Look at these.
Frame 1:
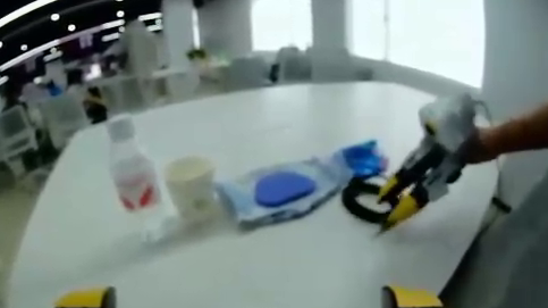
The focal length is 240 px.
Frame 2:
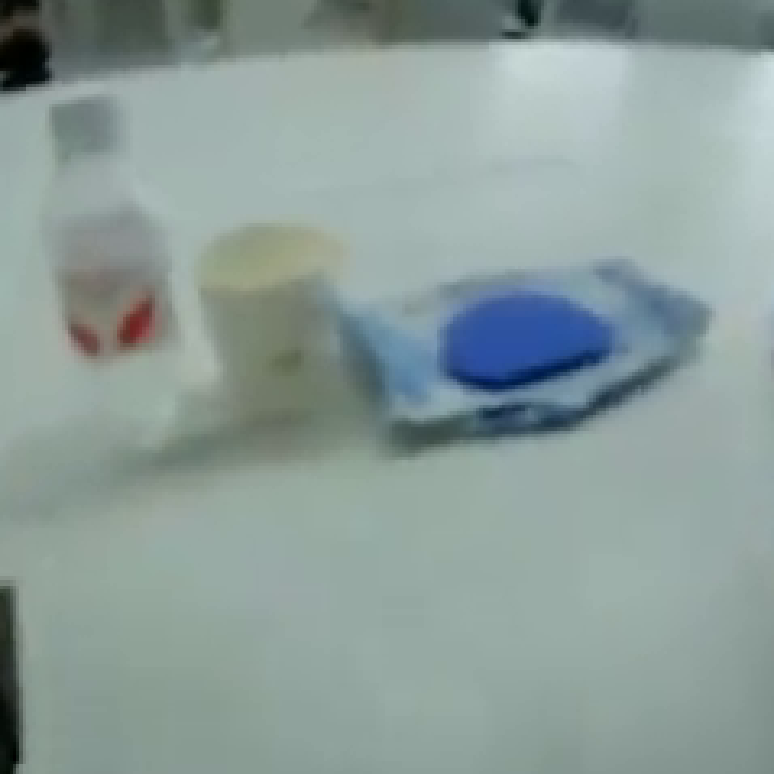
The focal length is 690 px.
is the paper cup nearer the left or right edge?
left
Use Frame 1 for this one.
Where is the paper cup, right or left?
left
